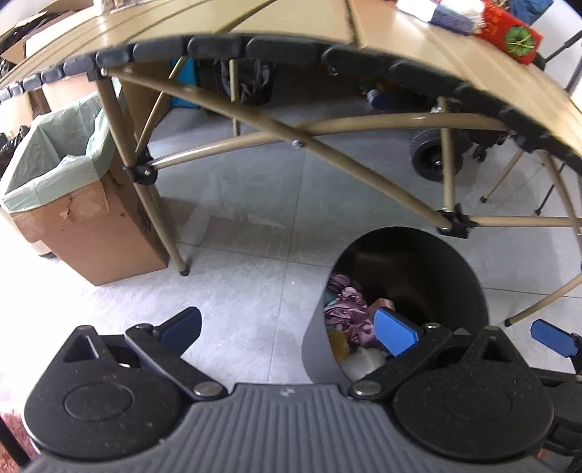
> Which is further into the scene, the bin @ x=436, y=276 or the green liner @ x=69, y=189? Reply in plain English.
Between the bin @ x=436, y=276 and the green liner @ x=69, y=189, the one lying at greater depth is the bin.
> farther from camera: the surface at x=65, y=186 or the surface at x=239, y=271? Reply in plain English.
Between the surface at x=65, y=186 and the surface at x=239, y=271, the one lying at greater depth is the surface at x=239, y=271.
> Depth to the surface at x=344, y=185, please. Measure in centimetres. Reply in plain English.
The estimated depth of the surface at x=344, y=185 from the camera is 72 centimeters.
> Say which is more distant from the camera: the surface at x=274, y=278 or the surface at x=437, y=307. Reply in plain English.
Of the surface at x=274, y=278 and the surface at x=437, y=307, the one farther from the camera is the surface at x=274, y=278.
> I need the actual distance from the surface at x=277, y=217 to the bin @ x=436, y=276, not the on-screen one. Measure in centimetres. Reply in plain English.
The vector from the surface at x=277, y=217 to the bin @ x=436, y=276 has a length of 40 centimeters.
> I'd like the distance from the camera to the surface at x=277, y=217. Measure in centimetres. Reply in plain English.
The camera sees the surface at x=277, y=217 at a depth of 65 centimeters.
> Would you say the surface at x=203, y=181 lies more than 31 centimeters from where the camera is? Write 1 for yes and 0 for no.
1
